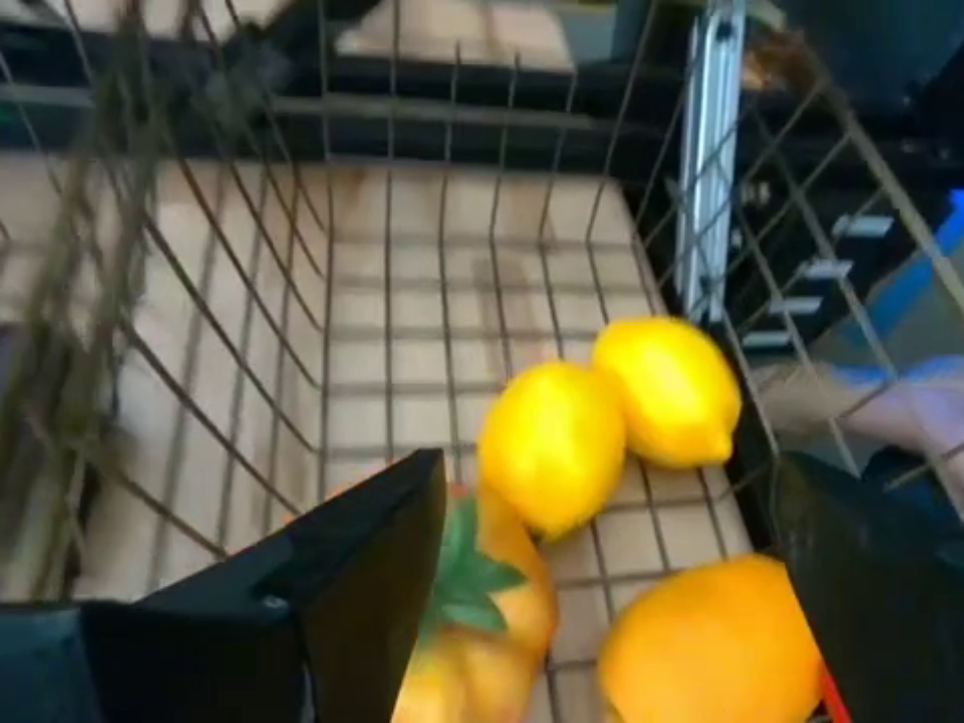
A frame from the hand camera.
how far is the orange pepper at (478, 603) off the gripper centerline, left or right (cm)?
left 3
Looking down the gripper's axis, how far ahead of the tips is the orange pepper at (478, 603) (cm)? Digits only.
4
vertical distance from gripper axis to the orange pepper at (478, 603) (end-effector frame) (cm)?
down 6
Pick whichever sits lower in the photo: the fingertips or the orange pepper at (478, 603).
the orange pepper at (478, 603)
